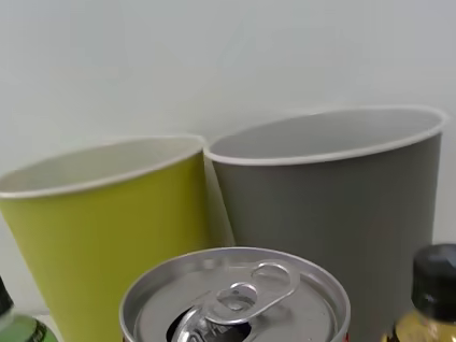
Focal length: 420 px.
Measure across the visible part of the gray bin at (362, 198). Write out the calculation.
Physical span: about 17.0 cm
Edge pixels: (228, 213), (431, 237)
Apparent span = sqrt((431 - 228)^2 + (237 - 213)^2) = 204 px
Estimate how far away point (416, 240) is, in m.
0.33
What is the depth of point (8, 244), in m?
0.53
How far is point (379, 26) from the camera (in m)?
0.41
